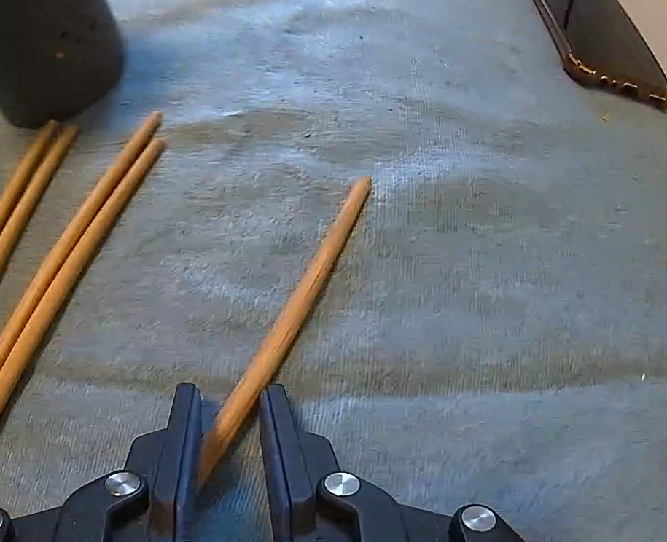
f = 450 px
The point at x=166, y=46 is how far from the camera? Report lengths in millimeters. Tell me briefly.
From the lens, the point at x=166, y=46 is about 194 millimeters away.
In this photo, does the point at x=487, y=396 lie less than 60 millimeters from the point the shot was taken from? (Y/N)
N
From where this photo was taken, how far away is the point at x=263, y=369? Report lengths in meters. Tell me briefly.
The z-distance from the camera to the point at x=263, y=369 is 0.128 meters.
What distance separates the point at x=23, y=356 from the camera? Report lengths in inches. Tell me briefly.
In this image, the depth of the point at x=23, y=356 is roughly 4.7 inches.
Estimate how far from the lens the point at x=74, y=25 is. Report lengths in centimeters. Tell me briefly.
Along the camera's viewing axis, the point at x=74, y=25 is 14.2 centimeters out.
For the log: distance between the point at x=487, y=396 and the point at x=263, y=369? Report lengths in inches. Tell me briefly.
The Euclidean distance from the point at x=487, y=396 to the point at x=263, y=369 measures 2.7 inches.
